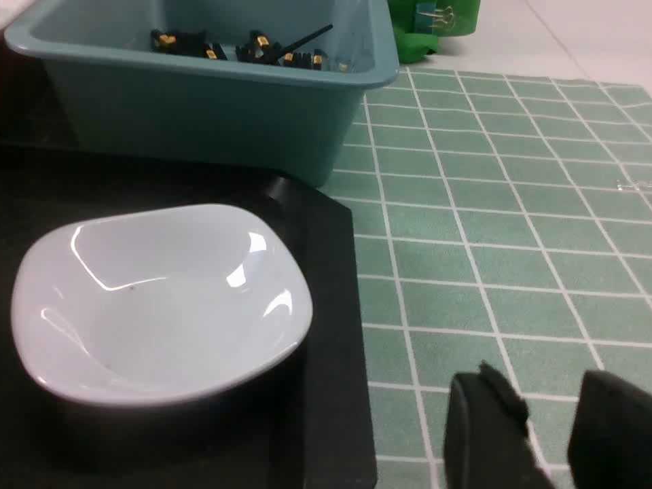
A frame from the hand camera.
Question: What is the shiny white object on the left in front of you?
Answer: It is a shallow white dish with rounded corners, like a bowl or plate.

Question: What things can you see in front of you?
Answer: A white dish, a blue-grey bin with black parts in it, a green item with a clip, and your gripper fingers

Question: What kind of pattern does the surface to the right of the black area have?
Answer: A green grid with white lines

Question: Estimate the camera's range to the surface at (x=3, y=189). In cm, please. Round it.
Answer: 38

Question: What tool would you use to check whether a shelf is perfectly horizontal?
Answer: A spirit level

